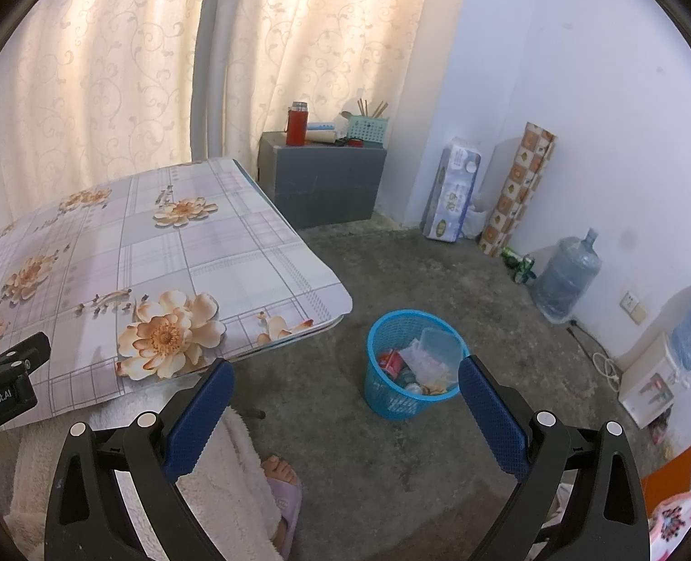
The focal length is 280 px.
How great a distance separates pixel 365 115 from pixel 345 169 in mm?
285

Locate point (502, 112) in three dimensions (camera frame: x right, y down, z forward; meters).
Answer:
(0.867, -0.942, 1.150)

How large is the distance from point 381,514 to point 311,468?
0.20 metres

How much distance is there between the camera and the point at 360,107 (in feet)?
3.53

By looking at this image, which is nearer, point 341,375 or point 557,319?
point 341,375

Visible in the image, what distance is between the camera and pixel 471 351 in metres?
0.85

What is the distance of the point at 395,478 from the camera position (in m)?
0.51

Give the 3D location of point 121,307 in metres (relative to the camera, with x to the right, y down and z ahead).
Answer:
(-0.244, 0.027, 0.229)

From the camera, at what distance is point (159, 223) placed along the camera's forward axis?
0.35m

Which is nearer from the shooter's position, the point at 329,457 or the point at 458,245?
the point at 329,457

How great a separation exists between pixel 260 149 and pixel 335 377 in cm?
100.7

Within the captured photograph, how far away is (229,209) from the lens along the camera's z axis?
1.326ft

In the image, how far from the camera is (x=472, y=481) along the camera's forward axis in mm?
508

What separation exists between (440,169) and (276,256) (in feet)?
3.92

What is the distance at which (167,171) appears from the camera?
19.64 inches

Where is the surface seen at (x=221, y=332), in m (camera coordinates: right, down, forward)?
(-0.113, 0.046, 0.231)

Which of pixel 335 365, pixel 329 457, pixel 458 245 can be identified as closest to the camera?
pixel 329 457

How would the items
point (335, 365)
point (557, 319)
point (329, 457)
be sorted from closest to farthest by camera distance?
point (329, 457)
point (335, 365)
point (557, 319)

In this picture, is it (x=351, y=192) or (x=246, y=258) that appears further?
(x=351, y=192)

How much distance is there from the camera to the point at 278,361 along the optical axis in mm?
720

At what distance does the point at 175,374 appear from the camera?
0.626 ft

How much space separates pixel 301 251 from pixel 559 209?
4.571ft

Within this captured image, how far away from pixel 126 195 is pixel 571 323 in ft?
5.88
